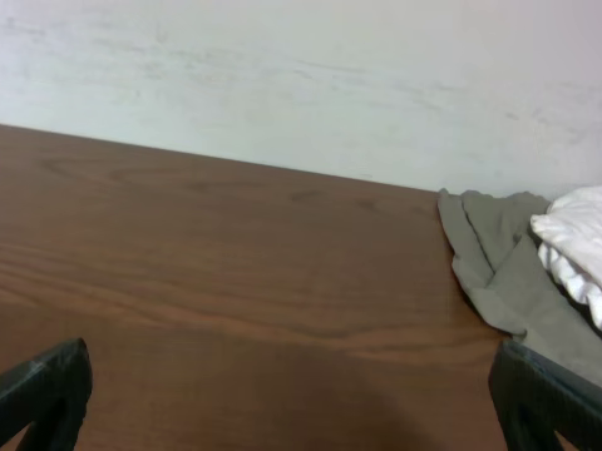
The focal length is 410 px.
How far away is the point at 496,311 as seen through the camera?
381mm

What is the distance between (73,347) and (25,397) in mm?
17

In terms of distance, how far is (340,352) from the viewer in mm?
321

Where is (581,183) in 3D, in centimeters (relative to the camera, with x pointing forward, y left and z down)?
(59.2, -40.3, -6.1)

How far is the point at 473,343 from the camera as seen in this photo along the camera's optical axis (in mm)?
353

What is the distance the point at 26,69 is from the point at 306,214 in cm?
44.8

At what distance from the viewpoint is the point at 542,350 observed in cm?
34.7

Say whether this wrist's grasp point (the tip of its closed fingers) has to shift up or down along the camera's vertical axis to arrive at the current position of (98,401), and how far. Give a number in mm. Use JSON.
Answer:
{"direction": "down", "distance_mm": 77}

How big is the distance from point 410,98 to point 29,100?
1.787ft

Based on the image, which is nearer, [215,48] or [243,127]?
[215,48]

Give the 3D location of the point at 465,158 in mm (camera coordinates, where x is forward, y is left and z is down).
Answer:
(581, -233, -95)

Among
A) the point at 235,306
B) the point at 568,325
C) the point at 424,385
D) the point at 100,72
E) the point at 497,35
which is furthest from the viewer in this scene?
the point at 100,72

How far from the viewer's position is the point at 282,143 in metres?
0.586

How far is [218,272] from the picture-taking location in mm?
379

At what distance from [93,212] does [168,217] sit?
7.9 cm

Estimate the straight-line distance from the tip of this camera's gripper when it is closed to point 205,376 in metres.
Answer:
0.210

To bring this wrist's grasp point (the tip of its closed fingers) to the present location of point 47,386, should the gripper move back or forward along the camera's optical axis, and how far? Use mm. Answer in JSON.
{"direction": "back", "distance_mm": 17}

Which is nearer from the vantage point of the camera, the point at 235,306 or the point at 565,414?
the point at 565,414

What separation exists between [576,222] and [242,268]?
38.6 cm

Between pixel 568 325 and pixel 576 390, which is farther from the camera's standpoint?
pixel 568 325

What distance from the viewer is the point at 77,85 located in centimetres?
56.3

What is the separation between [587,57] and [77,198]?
25.11 inches

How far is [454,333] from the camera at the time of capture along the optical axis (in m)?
0.360

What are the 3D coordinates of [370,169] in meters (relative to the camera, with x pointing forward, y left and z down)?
(0.597, -0.101, -0.082)

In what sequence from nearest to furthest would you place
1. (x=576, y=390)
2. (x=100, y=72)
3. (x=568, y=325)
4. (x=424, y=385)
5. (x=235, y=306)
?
1. (x=576, y=390)
2. (x=424, y=385)
3. (x=235, y=306)
4. (x=568, y=325)
5. (x=100, y=72)

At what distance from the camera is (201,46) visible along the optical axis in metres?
0.528

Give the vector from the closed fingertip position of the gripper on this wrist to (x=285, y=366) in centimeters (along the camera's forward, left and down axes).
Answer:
(20.6, 0.9, 7.0)
